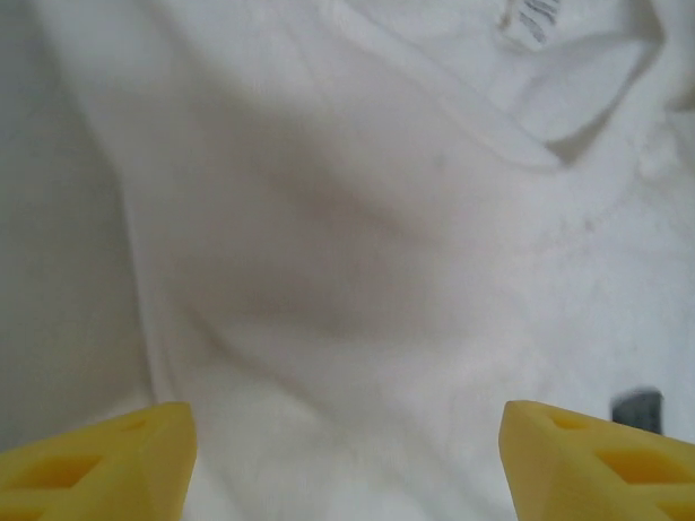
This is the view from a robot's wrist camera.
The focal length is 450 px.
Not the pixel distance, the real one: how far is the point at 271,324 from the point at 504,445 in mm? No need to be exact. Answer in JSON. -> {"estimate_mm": 63}
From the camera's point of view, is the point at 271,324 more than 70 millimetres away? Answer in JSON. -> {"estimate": true}
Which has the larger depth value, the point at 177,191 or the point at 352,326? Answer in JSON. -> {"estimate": "point at 352,326"}
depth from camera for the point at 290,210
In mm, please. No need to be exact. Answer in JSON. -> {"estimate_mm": 119}
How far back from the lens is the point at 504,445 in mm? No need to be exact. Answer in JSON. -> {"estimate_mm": 94}
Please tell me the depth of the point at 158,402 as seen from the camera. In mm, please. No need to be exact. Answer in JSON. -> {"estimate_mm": 105}
